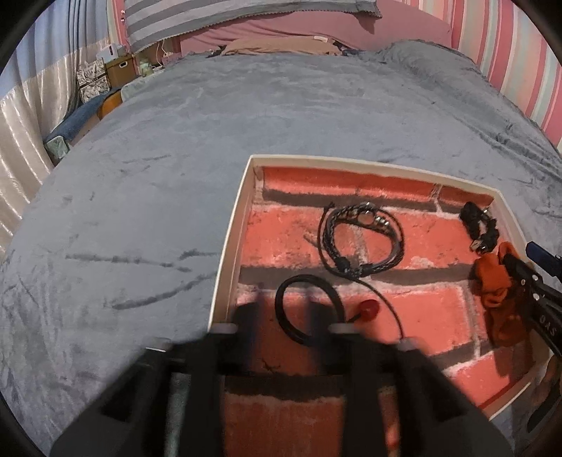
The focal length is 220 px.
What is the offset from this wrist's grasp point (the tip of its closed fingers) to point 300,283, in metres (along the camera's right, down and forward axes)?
(0.014, 0.003, 0.023)

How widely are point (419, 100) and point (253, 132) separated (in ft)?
1.79

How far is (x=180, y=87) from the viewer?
483 millimetres

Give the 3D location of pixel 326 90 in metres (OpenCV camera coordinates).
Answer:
(0.101, -0.322, 0.414)

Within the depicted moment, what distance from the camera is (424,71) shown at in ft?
2.04

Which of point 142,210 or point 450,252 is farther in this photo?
point 142,210

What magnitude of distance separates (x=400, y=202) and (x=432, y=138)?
23.9 centimetres

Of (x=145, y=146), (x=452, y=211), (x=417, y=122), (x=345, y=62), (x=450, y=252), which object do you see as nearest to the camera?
(x=450, y=252)

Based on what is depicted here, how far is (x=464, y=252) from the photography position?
0.542 feet

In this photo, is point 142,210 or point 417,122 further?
point 417,122

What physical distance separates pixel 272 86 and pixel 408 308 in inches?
20.07

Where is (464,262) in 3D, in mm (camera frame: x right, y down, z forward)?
(184, 32, 158)

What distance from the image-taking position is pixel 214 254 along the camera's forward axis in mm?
170

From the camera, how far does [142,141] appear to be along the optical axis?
0.30 metres

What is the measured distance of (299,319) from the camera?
13.8cm

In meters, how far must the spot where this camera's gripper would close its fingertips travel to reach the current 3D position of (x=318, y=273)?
0.04

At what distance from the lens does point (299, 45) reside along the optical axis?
0.88 meters

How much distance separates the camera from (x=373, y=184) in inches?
8.02

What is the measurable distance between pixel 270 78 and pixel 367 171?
18.29 inches

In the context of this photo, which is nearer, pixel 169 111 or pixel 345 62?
pixel 169 111

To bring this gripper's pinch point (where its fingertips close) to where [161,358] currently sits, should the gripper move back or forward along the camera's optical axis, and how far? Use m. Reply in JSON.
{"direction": "back", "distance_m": 0.063}

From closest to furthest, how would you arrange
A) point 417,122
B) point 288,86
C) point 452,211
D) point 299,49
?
1. point 452,211
2. point 417,122
3. point 288,86
4. point 299,49

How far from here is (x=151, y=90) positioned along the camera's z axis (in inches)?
20.81

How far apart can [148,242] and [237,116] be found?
0.25 metres

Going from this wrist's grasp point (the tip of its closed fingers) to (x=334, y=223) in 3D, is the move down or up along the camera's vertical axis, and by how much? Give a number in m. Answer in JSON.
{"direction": "up", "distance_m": 0.041}

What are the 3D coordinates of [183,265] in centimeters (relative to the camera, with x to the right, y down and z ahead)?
(-8.1, 2.9, 16.3)

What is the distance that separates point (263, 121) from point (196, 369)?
0.33 m
